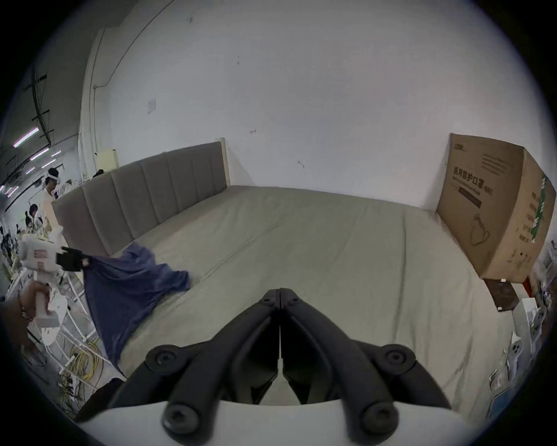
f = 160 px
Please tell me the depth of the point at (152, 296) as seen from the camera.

0.34 m

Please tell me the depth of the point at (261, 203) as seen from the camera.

0.88 m

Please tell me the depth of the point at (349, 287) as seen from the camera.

0.37 m

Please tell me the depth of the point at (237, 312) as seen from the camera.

0.33 m

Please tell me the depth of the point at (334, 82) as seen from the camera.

0.66 m

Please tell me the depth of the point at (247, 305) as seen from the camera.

0.34 m

